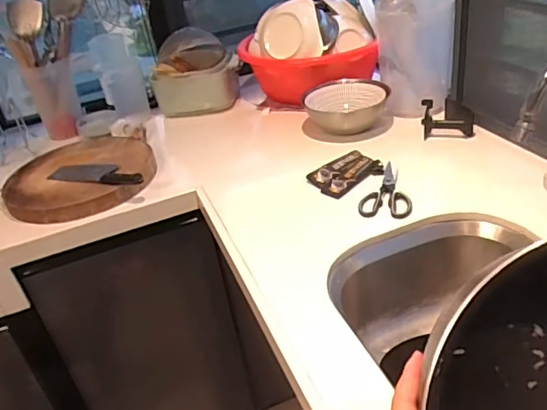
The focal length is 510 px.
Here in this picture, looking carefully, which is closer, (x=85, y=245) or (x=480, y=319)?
(x=480, y=319)

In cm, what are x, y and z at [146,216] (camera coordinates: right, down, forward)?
(-28.0, 2.5, 113.8)

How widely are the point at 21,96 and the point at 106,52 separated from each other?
0.354 meters

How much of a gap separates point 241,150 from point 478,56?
28.85 inches

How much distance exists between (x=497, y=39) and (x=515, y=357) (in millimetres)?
932

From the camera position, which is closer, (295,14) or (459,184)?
(459,184)

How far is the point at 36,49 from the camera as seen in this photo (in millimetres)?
1344

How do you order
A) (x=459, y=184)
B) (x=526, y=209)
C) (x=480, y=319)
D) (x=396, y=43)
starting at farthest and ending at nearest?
(x=396, y=43) > (x=459, y=184) > (x=526, y=209) > (x=480, y=319)

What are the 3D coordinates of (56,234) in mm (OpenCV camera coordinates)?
(-463, 64, 1104)

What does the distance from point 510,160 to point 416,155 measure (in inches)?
7.95

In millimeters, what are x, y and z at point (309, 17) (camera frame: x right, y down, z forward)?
(93, -479, 1313)

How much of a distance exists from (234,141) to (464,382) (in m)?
1.275

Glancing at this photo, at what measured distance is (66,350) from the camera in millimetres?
1769

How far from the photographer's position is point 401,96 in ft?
4.296

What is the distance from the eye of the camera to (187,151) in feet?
5.052

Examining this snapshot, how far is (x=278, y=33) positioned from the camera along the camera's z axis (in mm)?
1351

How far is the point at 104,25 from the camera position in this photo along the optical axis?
1524 millimetres

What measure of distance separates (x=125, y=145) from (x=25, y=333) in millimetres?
498

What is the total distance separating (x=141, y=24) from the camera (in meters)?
1.565

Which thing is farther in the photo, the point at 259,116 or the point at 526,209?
the point at 259,116

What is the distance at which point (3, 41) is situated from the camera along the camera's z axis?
1295 millimetres

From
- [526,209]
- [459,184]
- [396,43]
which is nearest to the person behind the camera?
[526,209]

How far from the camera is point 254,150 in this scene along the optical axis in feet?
5.286
